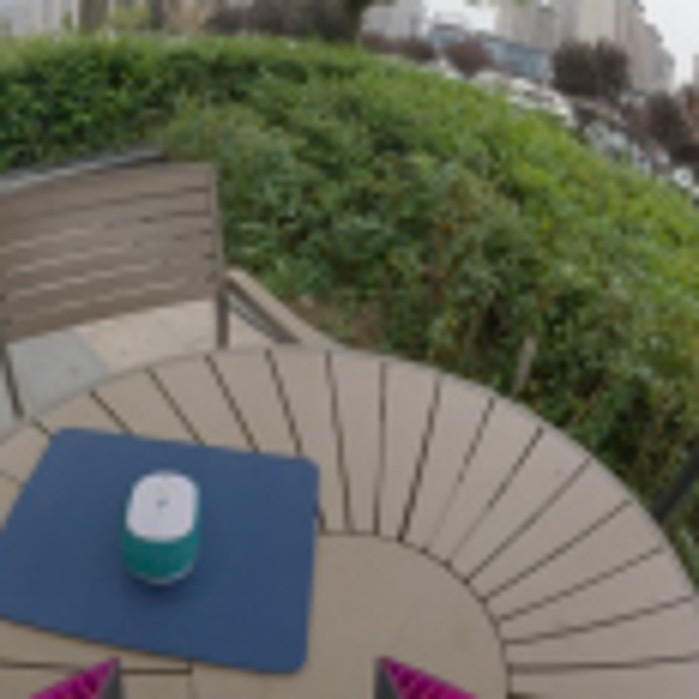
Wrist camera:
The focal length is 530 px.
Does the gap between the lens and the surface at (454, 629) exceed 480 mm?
Nope.
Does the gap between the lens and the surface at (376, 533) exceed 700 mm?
Nope.
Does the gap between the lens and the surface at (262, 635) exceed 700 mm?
Nope.
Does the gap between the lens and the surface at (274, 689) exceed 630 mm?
Nope.
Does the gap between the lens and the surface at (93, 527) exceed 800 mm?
Nope.
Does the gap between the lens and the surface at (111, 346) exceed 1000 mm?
Yep.
